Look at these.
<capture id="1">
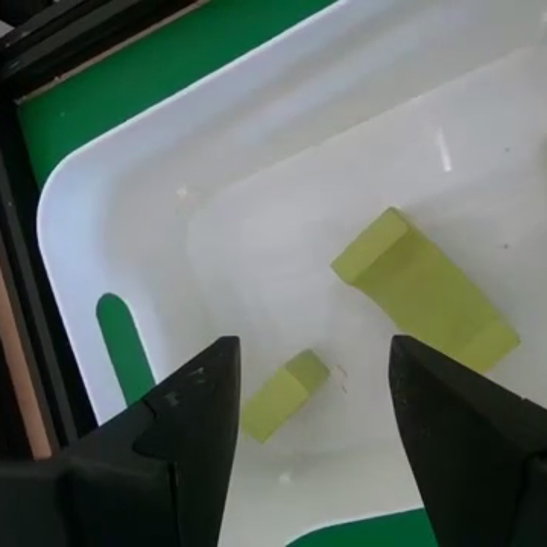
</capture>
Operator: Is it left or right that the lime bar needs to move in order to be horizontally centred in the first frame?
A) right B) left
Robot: B
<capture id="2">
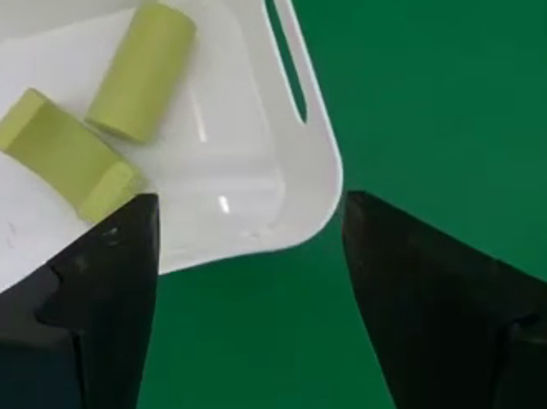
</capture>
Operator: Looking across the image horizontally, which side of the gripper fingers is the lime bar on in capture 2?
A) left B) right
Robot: A
